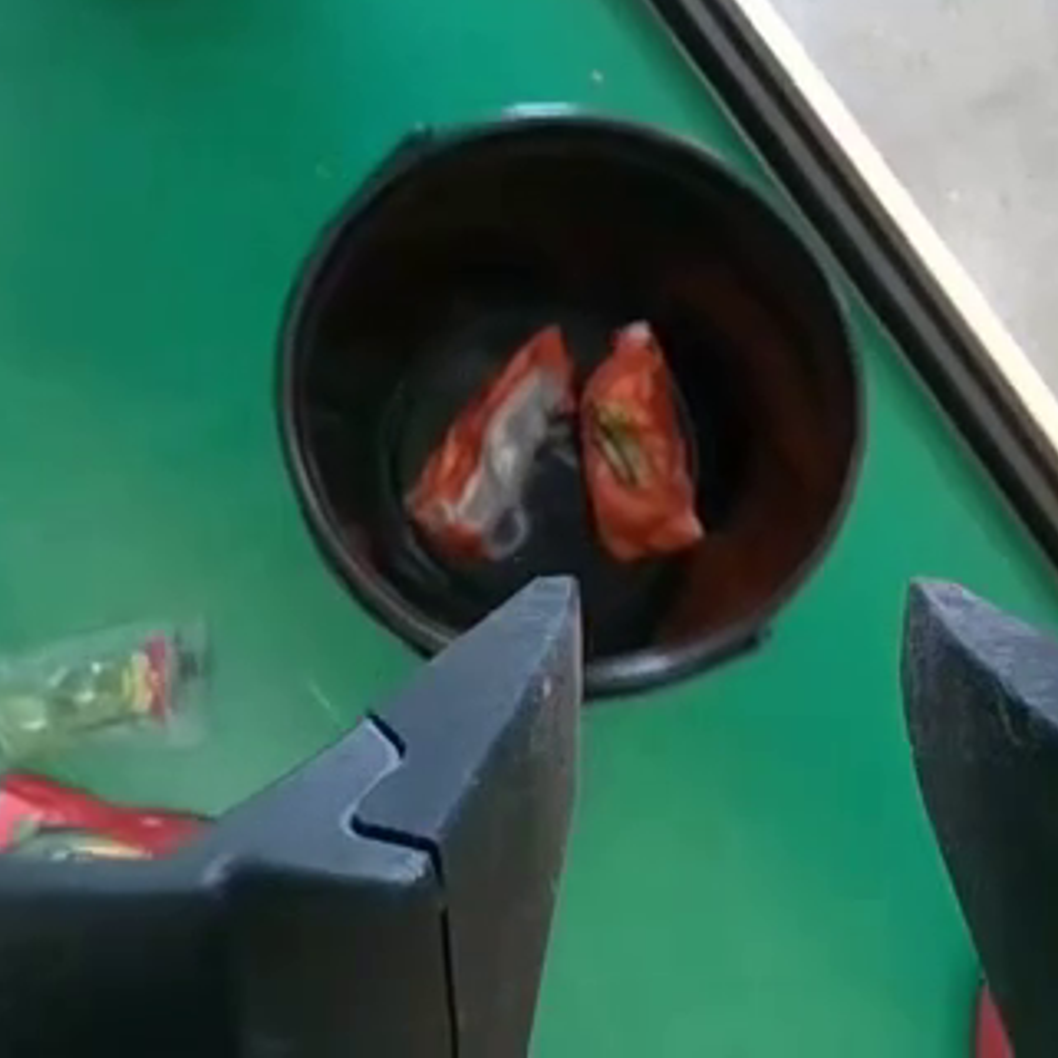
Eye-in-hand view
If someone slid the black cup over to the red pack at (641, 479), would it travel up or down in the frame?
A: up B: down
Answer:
B
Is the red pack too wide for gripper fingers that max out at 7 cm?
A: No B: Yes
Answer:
A
